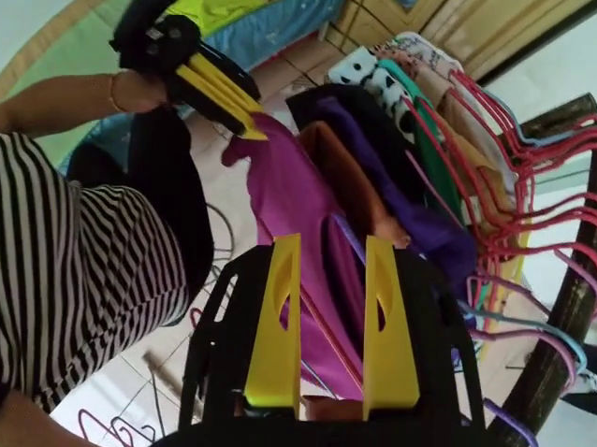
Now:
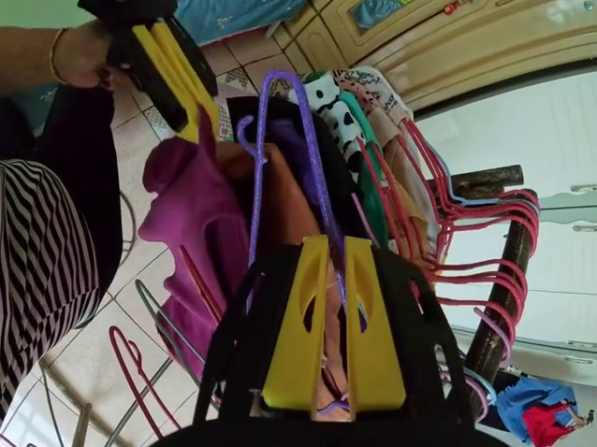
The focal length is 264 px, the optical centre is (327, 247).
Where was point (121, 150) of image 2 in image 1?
[206, 170]
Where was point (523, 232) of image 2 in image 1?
out of view
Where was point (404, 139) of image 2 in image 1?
[458, 91]
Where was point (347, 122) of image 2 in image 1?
[389, 85]
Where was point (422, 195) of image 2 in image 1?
[490, 145]
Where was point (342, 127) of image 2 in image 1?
[386, 92]
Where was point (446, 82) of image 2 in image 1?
[506, 37]
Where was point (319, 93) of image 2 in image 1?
[357, 66]
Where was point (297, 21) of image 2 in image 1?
[343, 18]
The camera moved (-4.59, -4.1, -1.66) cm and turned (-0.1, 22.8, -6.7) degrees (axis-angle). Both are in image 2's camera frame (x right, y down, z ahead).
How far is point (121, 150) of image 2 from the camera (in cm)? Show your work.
In image 1: (206, 170)
Lens distortion: too large to triangulate
Depth: about 100.9 cm
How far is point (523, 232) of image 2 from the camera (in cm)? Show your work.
In image 1: out of view, so can't triangulate
Depth: about 28.0 cm
